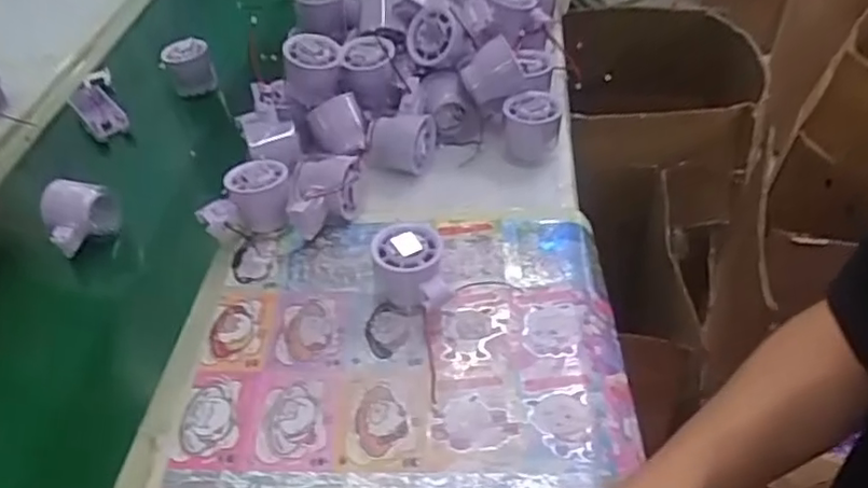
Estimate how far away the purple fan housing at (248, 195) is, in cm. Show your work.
Edges: (196, 215), (287, 215)
Actual span ~ 8.7 cm
Span in the image = 287 - 196 = 91 px
Focal length ~ 670 px
Depth = focal length * actual span / span in the image = 670 * 8.7 / 91 = 64.1 cm
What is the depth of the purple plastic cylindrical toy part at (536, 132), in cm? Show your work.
Edges: (532, 90), (532, 165)
Actual span ~ 7.7 cm
Span in the image = 165 - 90 = 75 px
Depth = focal length * actual span / span in the image = 670 * 7.7 / 75 = 68.8 cm
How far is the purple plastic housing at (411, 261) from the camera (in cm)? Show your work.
Edges: (407, 223), (407, 310)
Actual span ~ 7.3 cm
Span in the image = 310 - 223 = 87 px
Depth = focal length * actual span / span in the image = 670 * 7.3 / 87 = 56.2 cm
